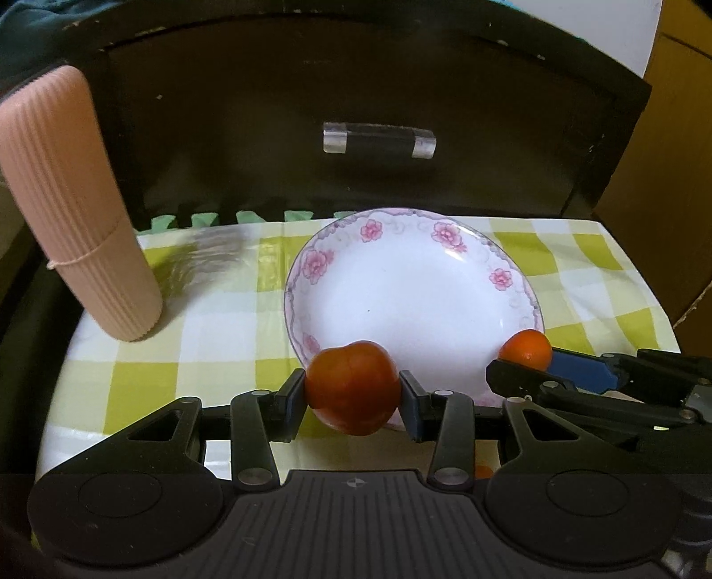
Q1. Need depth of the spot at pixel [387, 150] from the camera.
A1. 9.7 in.

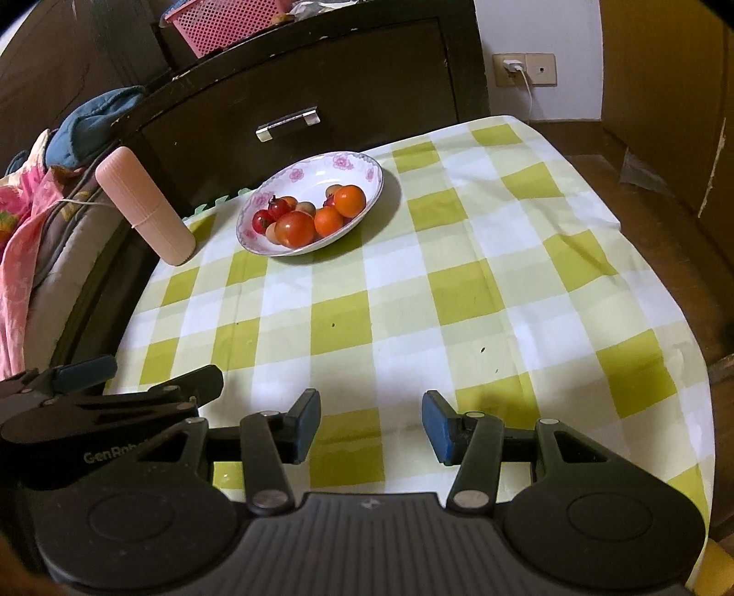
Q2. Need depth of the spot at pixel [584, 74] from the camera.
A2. 23.5 in.

